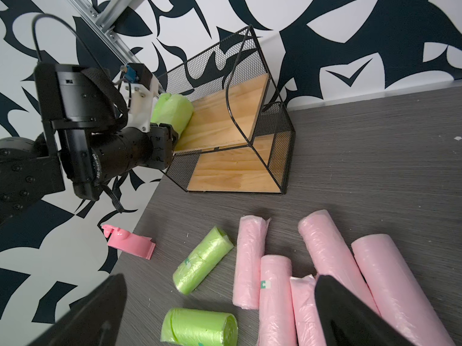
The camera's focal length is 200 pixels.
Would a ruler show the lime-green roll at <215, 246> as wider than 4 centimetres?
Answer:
yes
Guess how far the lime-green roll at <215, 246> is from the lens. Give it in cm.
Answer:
39.9 centimetres
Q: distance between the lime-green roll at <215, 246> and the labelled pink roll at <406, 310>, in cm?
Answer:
28.0 centimetres
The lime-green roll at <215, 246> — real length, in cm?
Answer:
13.8 centimetres
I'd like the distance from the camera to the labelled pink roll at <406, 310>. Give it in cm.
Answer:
21.8 centimetres
